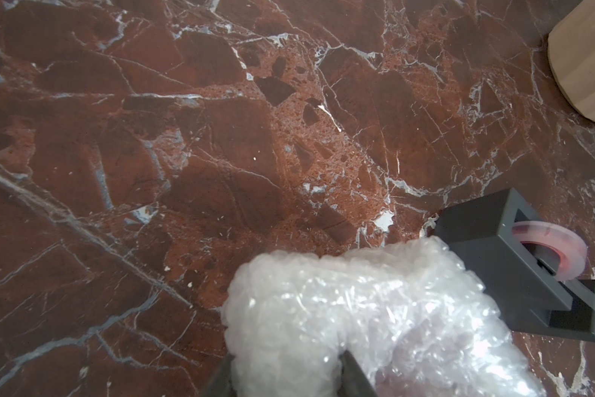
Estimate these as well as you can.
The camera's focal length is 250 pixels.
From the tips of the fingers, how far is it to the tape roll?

About 7.6 in from the tape roll.

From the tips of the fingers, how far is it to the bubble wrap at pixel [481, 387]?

About 2.8 in from the bubble wrap.

